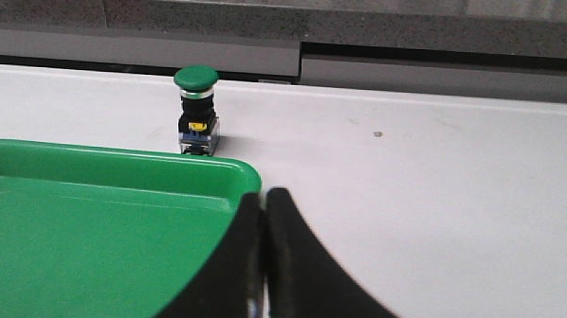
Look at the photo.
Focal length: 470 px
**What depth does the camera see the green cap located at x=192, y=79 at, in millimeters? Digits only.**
396

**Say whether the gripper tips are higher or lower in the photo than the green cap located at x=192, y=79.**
Lower.

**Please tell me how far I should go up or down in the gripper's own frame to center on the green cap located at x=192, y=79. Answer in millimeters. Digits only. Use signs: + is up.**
-52

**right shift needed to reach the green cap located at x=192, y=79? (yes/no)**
No.

